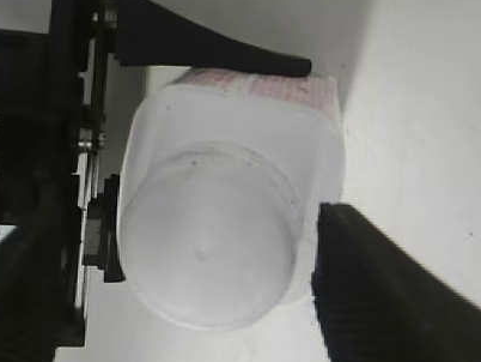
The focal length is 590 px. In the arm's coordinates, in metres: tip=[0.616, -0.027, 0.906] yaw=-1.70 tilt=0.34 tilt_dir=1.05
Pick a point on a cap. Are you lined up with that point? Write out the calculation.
Cap: pixel (213, 234)
Spot straight below the gripper: (192, 249)
Offset right in the picture ~ 0.005 m
Offset up in the picture ~ 0.004 m
Picture right, in the arm's axes = (cos(yaw), sin(yaw)) = (cos(-1.70), sin(-1.70)) = (-0.129, -0.992)
Picture up, in the arm's axes = (-sin(yaw), cos(yaw)) = (0.992, -0.129)
Move = offset right * picture right + offset up * picture up = 0.005 * (-0.129, -0.992) + 0.004 * (0.992, -0.129) = (0.003, -0.005) m
Goal = tip + move = (0.616, -0.027) + (0.003, -0.005) = (0.619, -0.032) m
Length of the move = sqrt(0.003**2 + (-0.005)**2) = 0.006 m
Lined up (within 0.02 m)? 0.006 < 0.02, so yes
